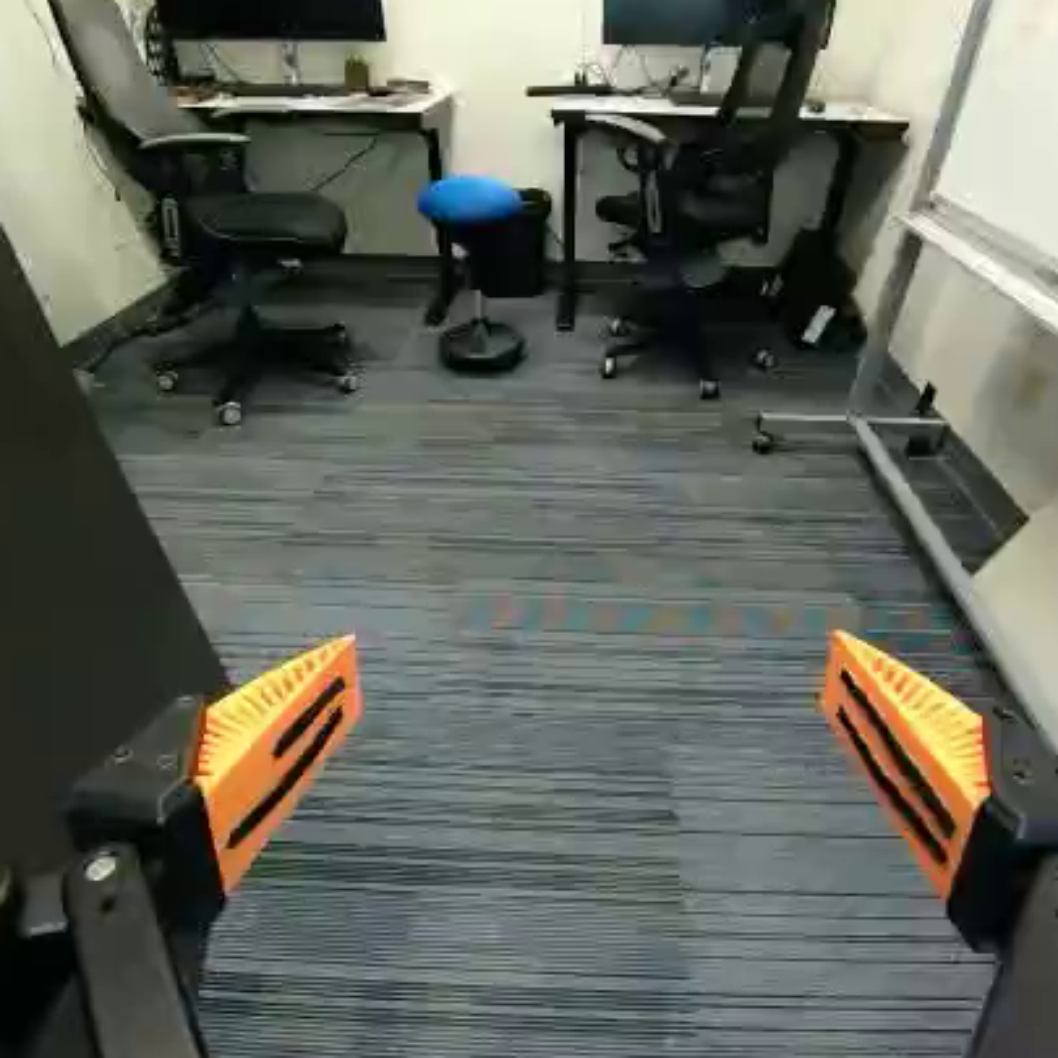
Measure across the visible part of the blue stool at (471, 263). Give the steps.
Real span ≈ 61.0 cm
Endpoints: (471, 176), (471, 372)
Span in pixels = 372 - 176 = 196 px
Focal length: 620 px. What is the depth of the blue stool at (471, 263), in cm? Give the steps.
Distance = focal length × real span / span in pixels = 620 × 61.0 / 196 = 193.0 cm
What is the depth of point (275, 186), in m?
2.790
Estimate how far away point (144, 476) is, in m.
1.695
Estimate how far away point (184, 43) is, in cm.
240.1
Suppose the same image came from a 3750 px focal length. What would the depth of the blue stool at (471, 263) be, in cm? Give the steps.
Distance = focal length × real span / span in pixels = 3750 × 61.0 / 196 = 1167.1 cm
